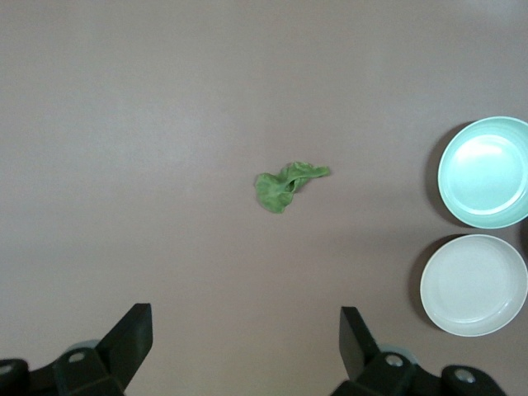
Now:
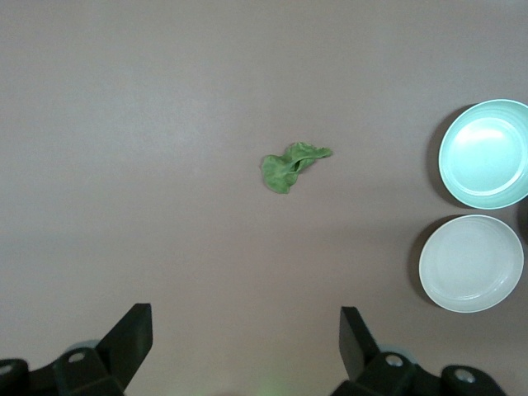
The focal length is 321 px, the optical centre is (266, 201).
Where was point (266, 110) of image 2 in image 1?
[260, 128]
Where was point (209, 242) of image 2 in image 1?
[202, 264]
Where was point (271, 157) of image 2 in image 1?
[266, 175]
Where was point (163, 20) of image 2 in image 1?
[155, 38]
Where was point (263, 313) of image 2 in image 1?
[258, 338]
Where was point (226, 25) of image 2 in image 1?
[219, 43]
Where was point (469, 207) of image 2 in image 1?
[470, 226]
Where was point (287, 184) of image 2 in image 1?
[282, 204]
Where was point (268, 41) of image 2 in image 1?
[262, 59]
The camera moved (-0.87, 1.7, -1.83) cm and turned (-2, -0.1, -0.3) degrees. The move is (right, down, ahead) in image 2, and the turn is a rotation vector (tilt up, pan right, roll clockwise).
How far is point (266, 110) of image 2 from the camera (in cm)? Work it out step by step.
Match in image 1: (260, 128)
Lens distortion: small
With the camera's turn undone = (260, 128) rotated by (2, 0.1, 0.3) degrees = (261, 116)
Shift in y = 116 − 110 = 6 px, too small to triangulate
Estimated depth ≈ 59.9 cm
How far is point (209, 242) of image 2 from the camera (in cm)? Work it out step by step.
Match in image 1: (202, 264)
Lens distortion: small
With the camera's turn undone = (202, 264) rotated by (2, 0.1, 0.3) degrees = (203, 252)
Shift in y = 252 − 242 = 10 px
Pixels from centre = 252 − 201 = 51 px
Depth = (focal length × move down − pixels from centre × move ahead) / shift = (321 × 1.7 − 51 × (-1.83)) / 10 = (545.7 − (-93.33)) / 10 = 639.03 / 10 = 63.9 cm
